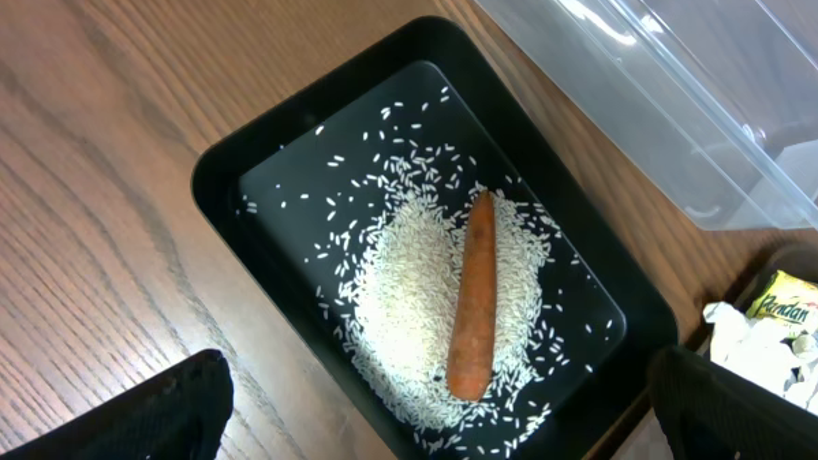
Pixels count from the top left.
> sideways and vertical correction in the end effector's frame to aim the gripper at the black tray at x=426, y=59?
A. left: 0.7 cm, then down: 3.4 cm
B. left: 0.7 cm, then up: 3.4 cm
B
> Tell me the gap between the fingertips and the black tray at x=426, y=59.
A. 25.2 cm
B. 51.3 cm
A
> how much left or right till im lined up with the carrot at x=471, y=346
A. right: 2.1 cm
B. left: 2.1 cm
A
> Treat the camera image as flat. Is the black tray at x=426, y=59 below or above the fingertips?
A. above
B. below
A
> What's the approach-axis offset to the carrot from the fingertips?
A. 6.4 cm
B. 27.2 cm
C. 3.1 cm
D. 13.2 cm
D
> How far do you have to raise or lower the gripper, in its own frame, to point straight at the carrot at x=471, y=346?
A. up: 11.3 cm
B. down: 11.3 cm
B
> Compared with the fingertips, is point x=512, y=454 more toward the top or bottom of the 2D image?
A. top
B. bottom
B
